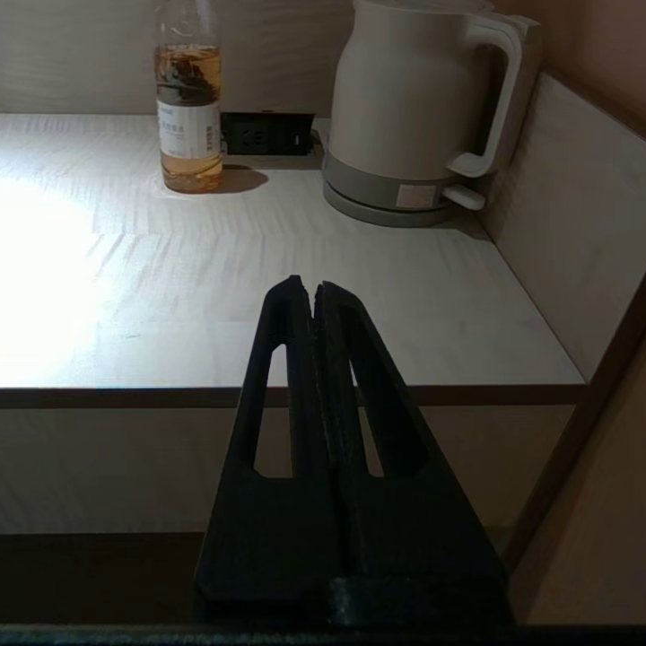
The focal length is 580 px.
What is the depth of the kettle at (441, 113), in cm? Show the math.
Actual size ≈ 16.7 cm
Edge pixels: (334, 96), (520, 127)
Size in pixels = √((520 - 334)² + (127 - 96)²) = 189 px
Distance from the camera = focal length × actual size / size in pixels = 580 × 16.7 / 189 = 51.2 cm
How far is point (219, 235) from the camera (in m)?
0.534
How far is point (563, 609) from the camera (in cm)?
49.2
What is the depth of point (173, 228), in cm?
53.9
